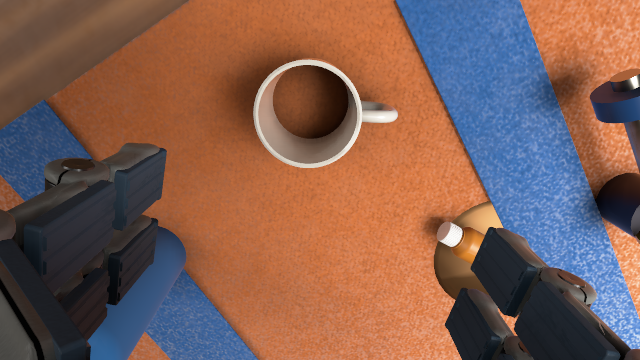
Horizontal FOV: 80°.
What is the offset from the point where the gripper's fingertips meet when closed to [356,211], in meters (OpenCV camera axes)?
(0.042, 0.011, 0.288)

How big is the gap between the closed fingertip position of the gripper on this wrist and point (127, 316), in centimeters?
25.9

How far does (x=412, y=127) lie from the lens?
0.40m

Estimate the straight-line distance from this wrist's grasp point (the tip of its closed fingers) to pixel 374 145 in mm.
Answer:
275

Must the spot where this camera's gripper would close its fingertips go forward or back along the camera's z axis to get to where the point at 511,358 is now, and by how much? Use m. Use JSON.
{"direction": "back", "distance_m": 0.027}

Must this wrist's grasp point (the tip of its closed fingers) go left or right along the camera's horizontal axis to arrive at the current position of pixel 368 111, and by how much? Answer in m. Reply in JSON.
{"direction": "right", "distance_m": 0.042}

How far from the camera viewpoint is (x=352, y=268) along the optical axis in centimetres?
46.1

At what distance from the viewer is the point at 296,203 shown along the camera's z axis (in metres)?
0.43

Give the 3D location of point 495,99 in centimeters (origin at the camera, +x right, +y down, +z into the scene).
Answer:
(17.8, -8.1, 38.6)

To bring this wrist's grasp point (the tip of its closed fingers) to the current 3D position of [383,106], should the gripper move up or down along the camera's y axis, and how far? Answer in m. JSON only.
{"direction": "up", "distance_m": 0.095}

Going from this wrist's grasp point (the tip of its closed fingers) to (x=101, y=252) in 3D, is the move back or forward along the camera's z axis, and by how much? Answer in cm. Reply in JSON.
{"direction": "back", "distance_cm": 3.1}

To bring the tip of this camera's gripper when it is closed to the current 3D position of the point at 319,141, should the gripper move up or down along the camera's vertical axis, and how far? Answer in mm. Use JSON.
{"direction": "up", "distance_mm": 64}

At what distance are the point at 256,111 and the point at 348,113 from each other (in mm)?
106

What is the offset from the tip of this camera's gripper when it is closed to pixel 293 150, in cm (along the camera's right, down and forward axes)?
(-2.4, -5.2, 21.0)

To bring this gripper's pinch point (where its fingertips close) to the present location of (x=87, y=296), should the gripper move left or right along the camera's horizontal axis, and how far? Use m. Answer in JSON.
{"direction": "left", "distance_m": 0.061}

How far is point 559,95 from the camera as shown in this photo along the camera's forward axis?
0.39m

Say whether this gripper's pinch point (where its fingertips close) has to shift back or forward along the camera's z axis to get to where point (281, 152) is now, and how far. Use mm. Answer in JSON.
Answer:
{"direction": "forward", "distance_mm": 188}

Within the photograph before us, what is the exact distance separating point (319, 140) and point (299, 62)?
0.11 m

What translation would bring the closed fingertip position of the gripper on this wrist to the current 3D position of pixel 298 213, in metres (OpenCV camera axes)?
(-0.024, 0.014, 0.289)

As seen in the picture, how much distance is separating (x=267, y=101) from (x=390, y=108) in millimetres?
114
